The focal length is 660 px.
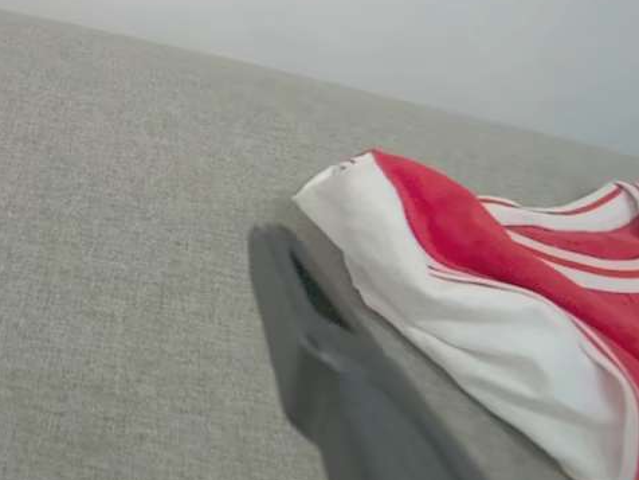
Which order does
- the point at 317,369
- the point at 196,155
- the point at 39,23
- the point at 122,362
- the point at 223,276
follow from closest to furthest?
1. the point at 317,369
2. the point at 122,362
3. the point at 223,276
4. the point at 196,155
5. the point at 39,23

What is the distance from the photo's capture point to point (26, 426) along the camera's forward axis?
0.19 metres

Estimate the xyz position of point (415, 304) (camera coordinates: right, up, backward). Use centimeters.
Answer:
(3.2, -2.2, -26.0)

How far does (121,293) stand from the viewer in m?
0.23

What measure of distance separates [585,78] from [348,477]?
0.65 meters

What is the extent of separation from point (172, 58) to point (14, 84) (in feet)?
0.36

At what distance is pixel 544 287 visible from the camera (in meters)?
0.29

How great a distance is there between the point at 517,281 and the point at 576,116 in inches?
17.42

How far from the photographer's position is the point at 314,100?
0.40 metres

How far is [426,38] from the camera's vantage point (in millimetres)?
595

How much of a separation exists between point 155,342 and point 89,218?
0.06 m

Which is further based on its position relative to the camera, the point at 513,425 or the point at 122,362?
the point at 513,425

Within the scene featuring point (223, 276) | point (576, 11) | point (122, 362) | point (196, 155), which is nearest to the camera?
point (122, 362)

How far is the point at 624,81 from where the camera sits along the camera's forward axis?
2.199 feet

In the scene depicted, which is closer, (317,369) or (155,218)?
(317,369)

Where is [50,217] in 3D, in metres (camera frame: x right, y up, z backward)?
(-0.104, 0.007, -0.248)

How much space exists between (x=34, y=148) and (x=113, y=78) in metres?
0.09

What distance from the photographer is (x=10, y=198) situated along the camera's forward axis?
0.25m

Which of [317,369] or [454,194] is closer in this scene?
[317,369]

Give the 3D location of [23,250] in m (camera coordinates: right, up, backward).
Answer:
(-0.107, -0.006, -0.230)

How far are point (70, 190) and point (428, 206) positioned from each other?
0.479ft

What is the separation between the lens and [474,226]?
11.39 inches

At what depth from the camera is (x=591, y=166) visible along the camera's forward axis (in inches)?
17.68
